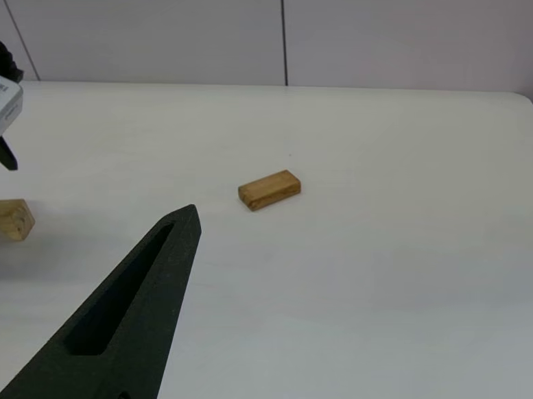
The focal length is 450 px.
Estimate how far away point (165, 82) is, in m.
0.705
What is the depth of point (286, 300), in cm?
40.1
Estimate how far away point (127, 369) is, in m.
0.080
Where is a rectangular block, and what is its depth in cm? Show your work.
Position in the image: (270, 189)
Endpoints: (242, 200), (298, 179)
Size in the image = sqrt((298 - 242)**2 + (200 - 179)**2) = 60 px
Actual size ~ 6.8 cm
Distance from the camera = focal length * actual size / size in the image = 450 * 6.8 / 60 = 51.0 cm
